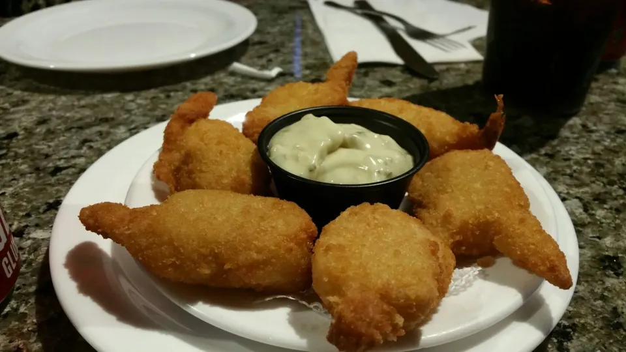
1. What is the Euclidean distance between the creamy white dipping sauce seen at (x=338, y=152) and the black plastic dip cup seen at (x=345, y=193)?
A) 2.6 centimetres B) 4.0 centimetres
A
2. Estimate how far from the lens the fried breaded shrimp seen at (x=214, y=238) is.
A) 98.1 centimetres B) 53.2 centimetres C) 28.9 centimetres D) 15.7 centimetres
C
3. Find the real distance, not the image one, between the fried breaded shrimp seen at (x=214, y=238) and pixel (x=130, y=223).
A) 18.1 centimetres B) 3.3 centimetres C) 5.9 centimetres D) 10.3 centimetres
B
